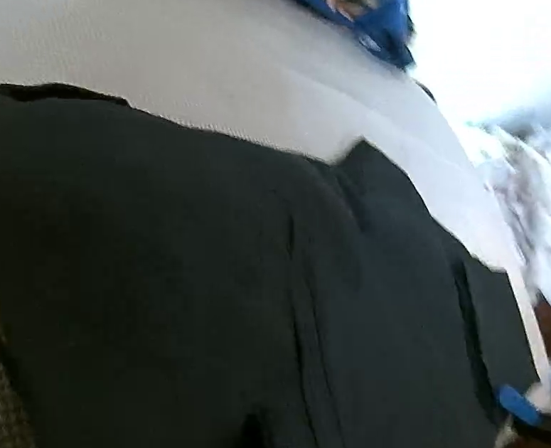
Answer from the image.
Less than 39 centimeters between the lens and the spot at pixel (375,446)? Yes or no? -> yes
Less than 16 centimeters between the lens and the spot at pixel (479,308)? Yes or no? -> no
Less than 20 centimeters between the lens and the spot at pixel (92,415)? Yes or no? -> yes
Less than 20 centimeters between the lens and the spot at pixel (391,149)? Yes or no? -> no
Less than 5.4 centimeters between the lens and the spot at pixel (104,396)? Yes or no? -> no
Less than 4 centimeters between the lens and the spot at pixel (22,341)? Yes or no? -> no
